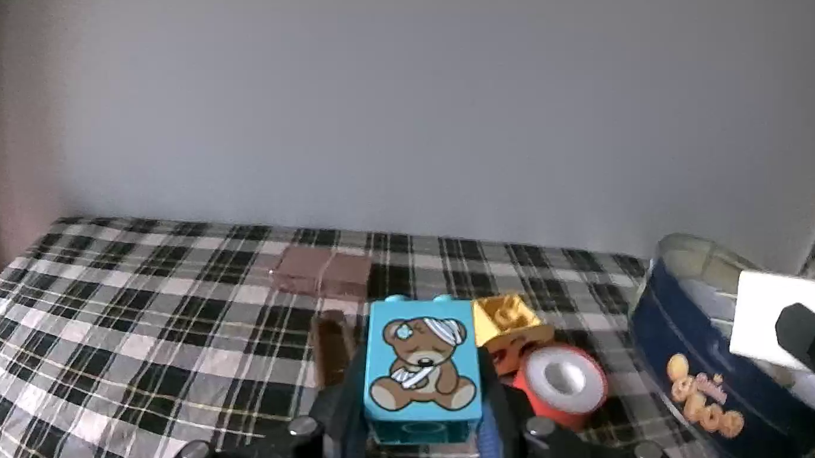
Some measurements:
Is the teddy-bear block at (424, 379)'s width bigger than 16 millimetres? Yes
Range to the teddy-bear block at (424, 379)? 94 millimetres from the camera.
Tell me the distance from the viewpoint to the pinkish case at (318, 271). The camera is 258 millimetres from the pinkish case at (318, 271).
